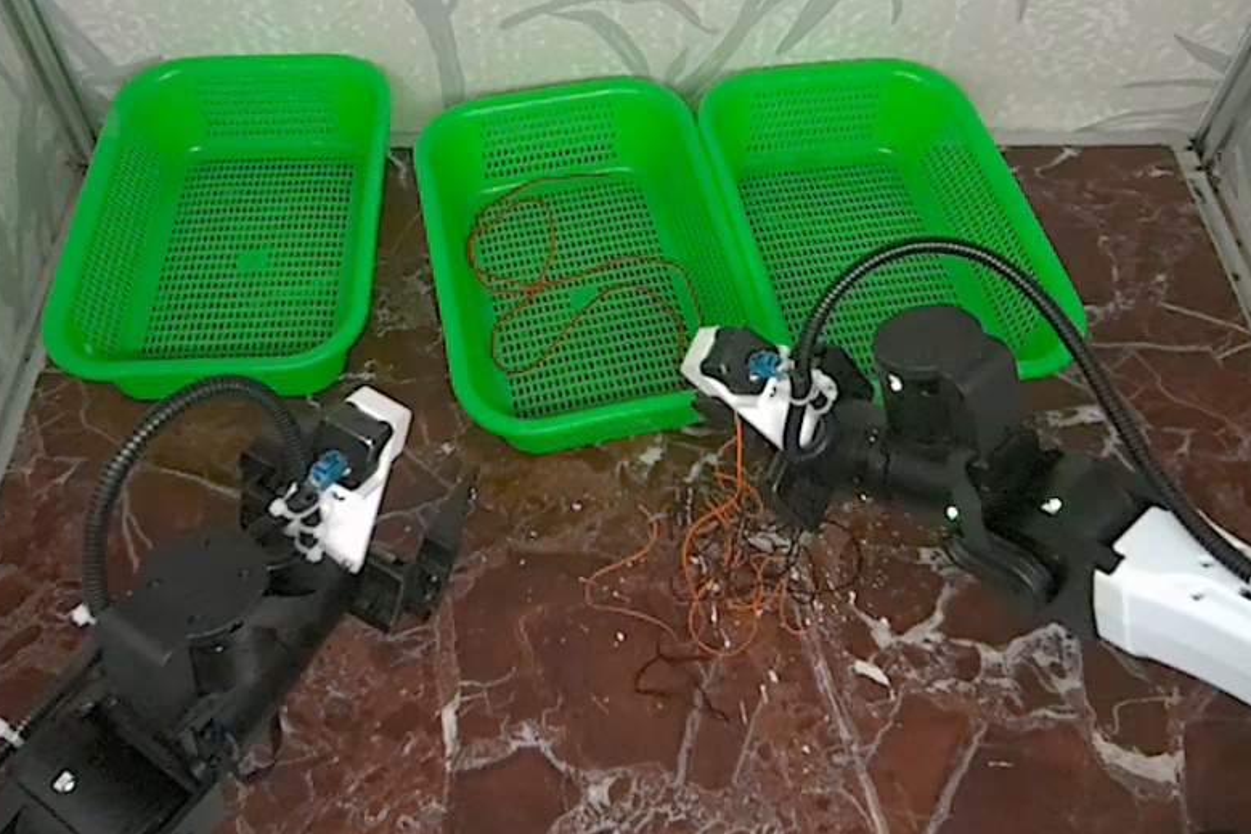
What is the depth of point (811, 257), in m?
1.130
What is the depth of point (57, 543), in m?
0.954
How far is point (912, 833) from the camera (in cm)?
81.5
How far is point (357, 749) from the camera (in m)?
0.850
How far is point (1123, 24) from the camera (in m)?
1.185
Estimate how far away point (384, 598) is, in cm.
63.8
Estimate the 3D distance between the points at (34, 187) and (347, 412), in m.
0.772
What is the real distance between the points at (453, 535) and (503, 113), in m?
0.581
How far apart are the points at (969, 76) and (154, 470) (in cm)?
86.9
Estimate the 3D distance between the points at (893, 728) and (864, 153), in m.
0.570
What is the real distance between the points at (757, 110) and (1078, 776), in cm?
63.8
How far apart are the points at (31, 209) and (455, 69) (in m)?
0.449
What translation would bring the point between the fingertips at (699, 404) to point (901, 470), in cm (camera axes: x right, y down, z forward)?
10.2, 2.0, -12.6
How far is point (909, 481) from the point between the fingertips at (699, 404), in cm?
16.9
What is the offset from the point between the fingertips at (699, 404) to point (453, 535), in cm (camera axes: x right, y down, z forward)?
-14.6, 5.3, -14.0
